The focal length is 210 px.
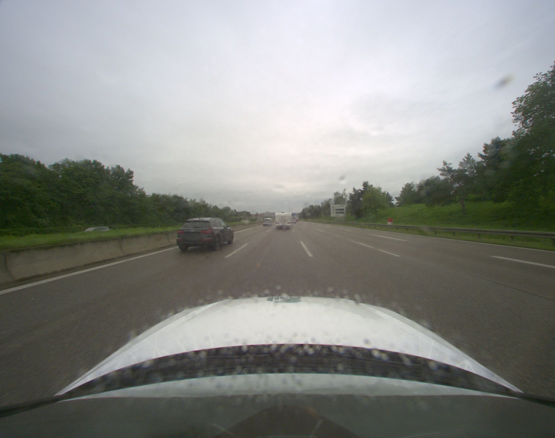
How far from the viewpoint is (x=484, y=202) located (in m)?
30.2

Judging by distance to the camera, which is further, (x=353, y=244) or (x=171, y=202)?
(x=171, y=202)

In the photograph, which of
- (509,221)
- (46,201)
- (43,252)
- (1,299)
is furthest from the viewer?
(46,201)

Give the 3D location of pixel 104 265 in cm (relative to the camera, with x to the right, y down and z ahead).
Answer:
(-604, 161, 710)

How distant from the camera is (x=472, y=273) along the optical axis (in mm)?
5532

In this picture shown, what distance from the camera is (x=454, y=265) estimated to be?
6.55m

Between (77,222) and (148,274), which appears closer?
(148,274)

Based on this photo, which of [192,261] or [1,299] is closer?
[1,299]

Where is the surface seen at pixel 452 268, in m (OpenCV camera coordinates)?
(5.09, 1.50, 6.18)

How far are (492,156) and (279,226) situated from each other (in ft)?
84.8

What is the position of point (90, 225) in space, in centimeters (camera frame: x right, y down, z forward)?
(-3667, 141, 3985)

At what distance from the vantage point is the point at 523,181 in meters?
18.0

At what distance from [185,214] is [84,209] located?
36.2 m

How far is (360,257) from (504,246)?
8.90m

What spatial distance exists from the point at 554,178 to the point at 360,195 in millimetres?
50259

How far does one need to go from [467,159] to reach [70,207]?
66.5m

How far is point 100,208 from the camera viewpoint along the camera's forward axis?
4165 cm

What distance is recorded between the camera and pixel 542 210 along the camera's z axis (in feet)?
66.9

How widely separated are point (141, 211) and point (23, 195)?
74.8 ft

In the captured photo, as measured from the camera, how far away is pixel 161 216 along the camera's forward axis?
67.6 metres

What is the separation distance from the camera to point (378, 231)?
24068 mm

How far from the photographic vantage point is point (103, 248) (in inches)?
313

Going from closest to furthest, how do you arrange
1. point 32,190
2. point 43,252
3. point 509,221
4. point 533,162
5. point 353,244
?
point 43,252 < point 353,244 < point 533,162 < point 509,221 < point 32,190
